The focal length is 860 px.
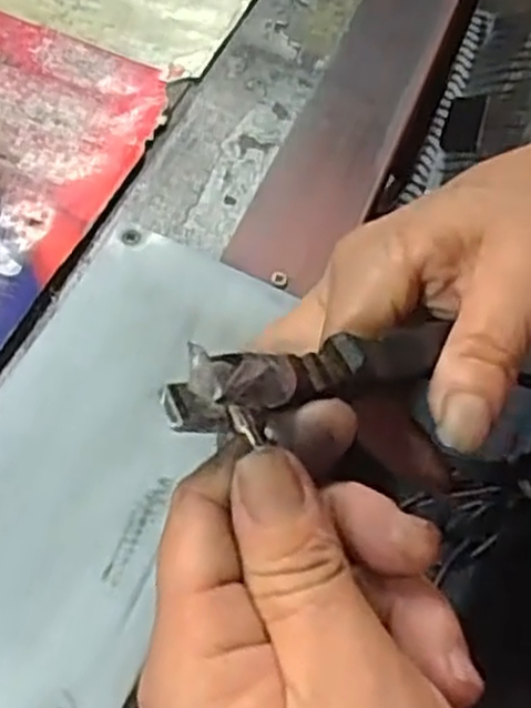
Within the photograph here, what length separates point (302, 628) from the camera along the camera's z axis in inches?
7.60

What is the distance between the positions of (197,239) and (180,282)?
2.8 cm

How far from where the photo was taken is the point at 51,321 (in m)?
0.349

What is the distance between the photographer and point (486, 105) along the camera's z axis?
119.8 cm

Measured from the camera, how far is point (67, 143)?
39.2 centimetres

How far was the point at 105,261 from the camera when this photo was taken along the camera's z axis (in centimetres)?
36.1

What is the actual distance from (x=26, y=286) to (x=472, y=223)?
0.181 metres

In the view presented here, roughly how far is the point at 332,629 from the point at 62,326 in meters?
0.193

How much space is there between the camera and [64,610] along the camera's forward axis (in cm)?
29.5

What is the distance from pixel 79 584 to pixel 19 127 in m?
0.212

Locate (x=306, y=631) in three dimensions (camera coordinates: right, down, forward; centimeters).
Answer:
(0.7, 5.6, 19.3)

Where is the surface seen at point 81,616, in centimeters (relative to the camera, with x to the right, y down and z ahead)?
(-6.1, 8.3, 29.5)

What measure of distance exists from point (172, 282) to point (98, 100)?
0.113 metres

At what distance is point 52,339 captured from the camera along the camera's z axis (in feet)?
1.131

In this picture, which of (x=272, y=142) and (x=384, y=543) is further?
(x=272, y=142)

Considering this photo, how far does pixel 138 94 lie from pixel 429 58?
0.501 feet

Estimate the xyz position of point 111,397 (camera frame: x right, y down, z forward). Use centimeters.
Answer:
(-5.9, 1.6, 33.3)

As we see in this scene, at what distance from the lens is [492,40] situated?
1.328m

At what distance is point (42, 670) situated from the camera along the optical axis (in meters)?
0.286
